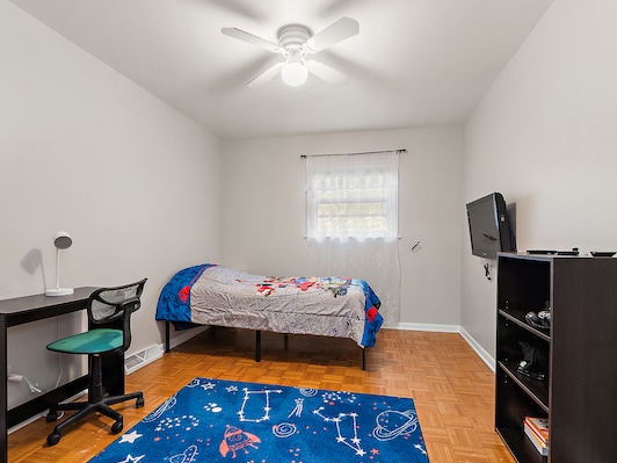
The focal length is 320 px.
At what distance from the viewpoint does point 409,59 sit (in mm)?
2716

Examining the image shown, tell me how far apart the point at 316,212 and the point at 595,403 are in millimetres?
3573

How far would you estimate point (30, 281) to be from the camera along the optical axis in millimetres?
2184

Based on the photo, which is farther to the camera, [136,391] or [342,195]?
[342,195]

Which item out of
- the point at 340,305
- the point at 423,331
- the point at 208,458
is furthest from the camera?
the point at 423,331

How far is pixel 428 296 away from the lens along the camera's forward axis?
14.3 ft

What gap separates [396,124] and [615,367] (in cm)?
353

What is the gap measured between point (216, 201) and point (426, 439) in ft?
12.7

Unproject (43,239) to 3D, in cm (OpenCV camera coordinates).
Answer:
(-188, 6, 227)

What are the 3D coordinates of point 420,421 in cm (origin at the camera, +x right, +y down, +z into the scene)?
(76, 130, 219)

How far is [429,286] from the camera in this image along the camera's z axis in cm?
434

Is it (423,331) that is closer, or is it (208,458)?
(208,458)

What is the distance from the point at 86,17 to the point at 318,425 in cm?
318

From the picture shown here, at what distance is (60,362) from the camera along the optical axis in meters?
2.41

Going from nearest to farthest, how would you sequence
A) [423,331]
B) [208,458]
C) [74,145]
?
[208,458]
[74,145]
[423,331]

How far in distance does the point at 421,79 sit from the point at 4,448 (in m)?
3.96

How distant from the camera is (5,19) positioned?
205cm

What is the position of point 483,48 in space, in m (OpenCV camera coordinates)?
(1.36, -1.43, 2.55)

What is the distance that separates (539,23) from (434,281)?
117 inches

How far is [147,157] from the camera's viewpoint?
3.33m

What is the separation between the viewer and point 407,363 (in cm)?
322

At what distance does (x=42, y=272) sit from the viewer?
2.26 m
